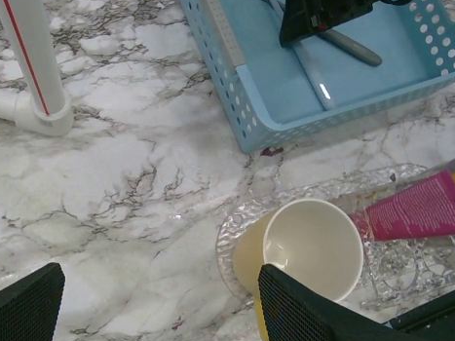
> How far must I push the gripper forward so the fingertips line up with the grey toothbrush seen at [333, 37]? Roughly is fine. Spell it out.
thirty-six centimetres
> In gripper-forward terms, how far away is the pink tube seen at [431, 208] from the tips? Roughly is fine. Spell it out.
ten centimetres
> lateral offset of the grey toothbrush seen at [333, 37] from the gripper fingers? Roughly is fine. Spell it out.
right: nineteen centimetres
> Does aligning the hand with the pink tube seen at [431, 208] involve moving right?
yes
